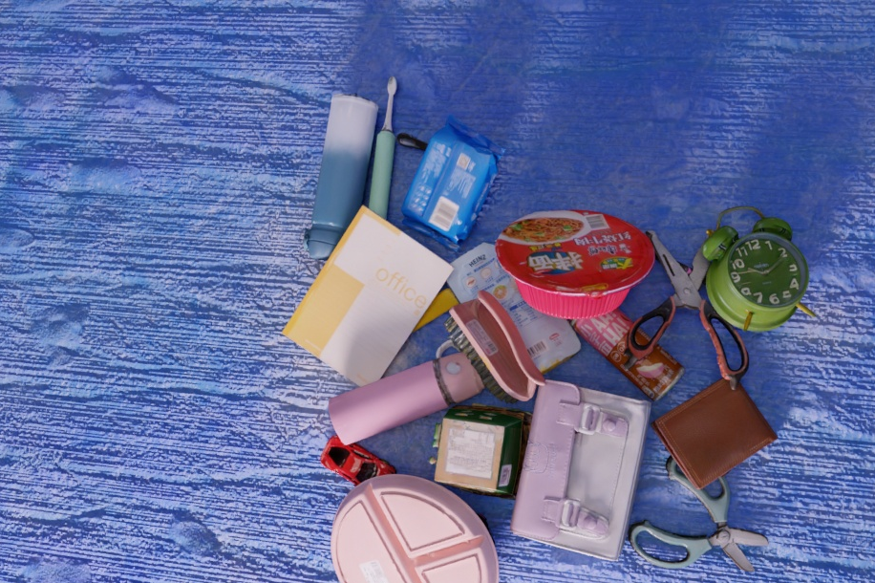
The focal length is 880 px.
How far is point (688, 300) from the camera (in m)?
1.065
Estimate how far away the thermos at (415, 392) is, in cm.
113.7
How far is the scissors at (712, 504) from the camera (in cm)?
108.5
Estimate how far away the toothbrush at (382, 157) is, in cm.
118.5
